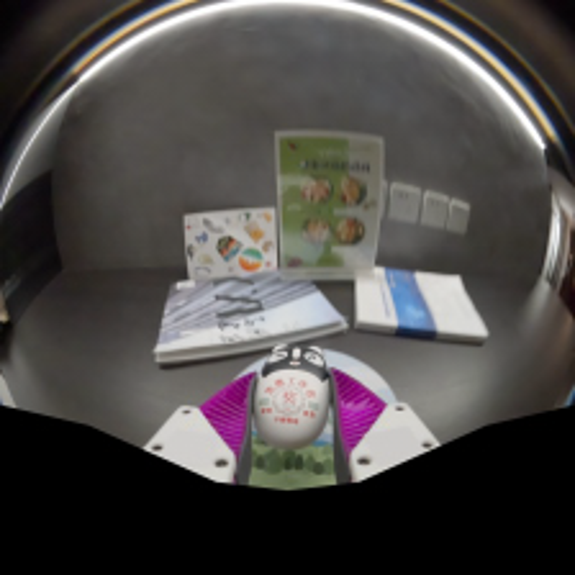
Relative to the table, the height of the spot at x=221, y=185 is 21 cm.
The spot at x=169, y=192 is 21 cm above the table.
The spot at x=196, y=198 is 18 cm above the table.
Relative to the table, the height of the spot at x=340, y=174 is 24 cm.
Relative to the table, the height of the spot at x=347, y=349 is 0 cm.
